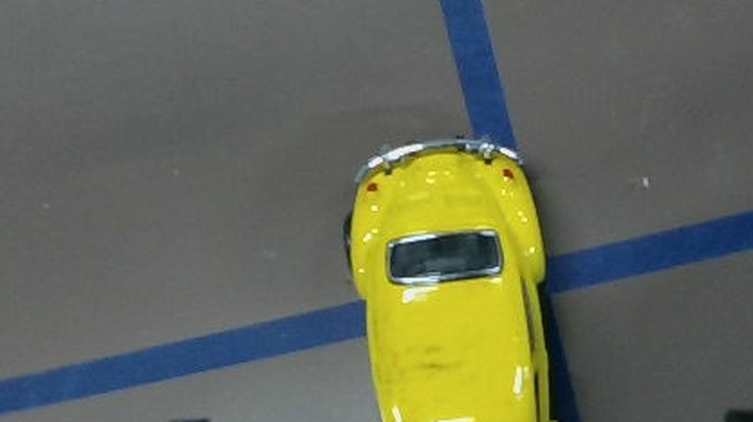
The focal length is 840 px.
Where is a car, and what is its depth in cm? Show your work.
Position in the image: (443, 235)
Edge pixels: (370, 363), (544, 340)
Size in pixels = √((544 - 370)² + (363 - 340)²) = 176 px
True size ≈ 4.2 cm
Depth = focal length × true size / size in pixels = 840 × 4.2 / 176 = 20.0 cm
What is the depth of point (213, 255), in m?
0.230
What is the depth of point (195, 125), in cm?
22.5
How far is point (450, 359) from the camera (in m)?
0.189
